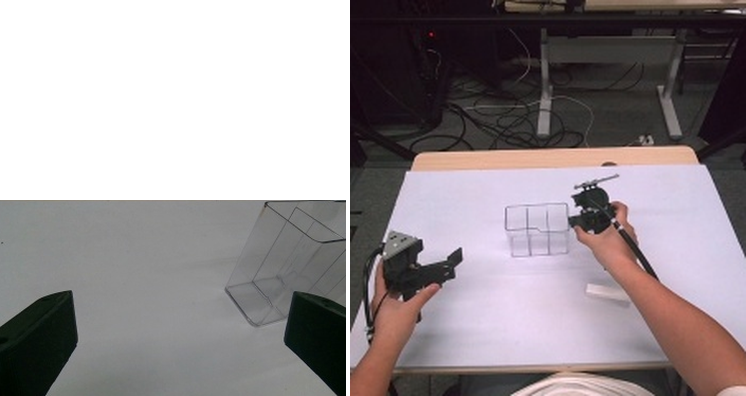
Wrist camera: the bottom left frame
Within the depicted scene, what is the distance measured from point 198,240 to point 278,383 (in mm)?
210

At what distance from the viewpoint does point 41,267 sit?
24.3cm

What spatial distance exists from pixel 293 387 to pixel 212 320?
0.091 meters

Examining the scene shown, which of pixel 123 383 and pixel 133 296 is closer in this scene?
pixel 123 383

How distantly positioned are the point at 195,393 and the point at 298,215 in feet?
0.615

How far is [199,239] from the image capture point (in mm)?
333

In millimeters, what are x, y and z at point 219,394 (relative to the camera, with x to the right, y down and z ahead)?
(37, 77, 183)

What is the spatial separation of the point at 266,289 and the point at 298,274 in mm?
37

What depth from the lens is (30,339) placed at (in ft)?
0.203

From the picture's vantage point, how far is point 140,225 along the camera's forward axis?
33.2 centimetres

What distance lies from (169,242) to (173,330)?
0.144 meters

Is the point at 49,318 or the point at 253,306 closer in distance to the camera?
the point at 49,318

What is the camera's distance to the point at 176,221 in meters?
0.355

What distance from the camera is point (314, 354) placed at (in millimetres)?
89

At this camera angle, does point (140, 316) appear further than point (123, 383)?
Yes

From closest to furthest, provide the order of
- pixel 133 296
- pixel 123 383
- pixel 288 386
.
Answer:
1. pixel 123 383
2. pixel 288 386
3. pixel 133 296

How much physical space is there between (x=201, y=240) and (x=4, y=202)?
0.928 feet

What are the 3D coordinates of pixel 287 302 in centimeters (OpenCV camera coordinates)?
(10.9, 0.4, 22.2)

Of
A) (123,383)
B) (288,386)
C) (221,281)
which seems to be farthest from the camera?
(221,281)

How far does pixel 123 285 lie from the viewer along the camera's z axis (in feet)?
0.805

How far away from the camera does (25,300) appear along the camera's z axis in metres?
0.211

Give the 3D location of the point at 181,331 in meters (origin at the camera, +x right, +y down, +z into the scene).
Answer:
(0.008, 0.032, 0.217)

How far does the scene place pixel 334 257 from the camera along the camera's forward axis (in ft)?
0.608
